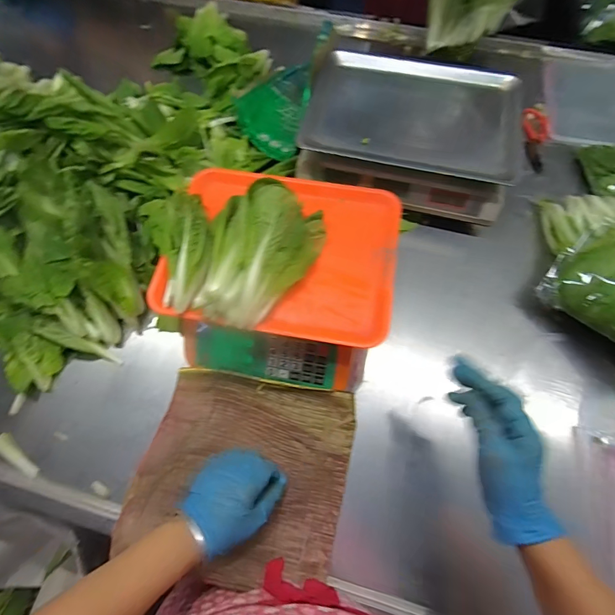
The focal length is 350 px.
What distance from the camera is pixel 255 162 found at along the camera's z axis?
2.056ft

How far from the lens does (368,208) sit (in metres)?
0.484

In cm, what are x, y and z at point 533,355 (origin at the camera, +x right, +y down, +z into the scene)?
(34.3, 7.3, 52.7)

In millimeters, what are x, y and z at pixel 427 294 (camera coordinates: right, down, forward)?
(212, -23, 617)

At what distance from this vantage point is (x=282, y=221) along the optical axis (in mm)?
423

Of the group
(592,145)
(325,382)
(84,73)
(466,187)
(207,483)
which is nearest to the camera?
(207,483)

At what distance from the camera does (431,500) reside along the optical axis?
56.8cm

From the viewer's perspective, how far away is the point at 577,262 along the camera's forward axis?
20.10 inches

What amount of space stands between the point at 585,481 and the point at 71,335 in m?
0.741

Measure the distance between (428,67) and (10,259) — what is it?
2.407ft

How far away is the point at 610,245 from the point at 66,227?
0.786 m

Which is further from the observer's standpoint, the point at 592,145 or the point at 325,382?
the point at 592,145

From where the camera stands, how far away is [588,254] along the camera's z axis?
0.505 metres

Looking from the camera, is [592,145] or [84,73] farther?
[84,73]

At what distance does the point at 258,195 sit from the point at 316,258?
10.7 cm

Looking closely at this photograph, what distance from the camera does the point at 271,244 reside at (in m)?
0.418

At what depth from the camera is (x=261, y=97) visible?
2.234 ft

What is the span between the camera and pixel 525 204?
2.079 ft

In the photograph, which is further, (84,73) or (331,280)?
(84,73)

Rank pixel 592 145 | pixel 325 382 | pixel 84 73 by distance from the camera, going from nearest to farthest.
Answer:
pixel 325 382
pixel 592 145
pixel 84 73

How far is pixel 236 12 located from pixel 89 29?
0.560 m

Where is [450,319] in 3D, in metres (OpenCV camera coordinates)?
(0.244, 0.020, 0.593)

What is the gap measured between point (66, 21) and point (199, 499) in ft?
4.384
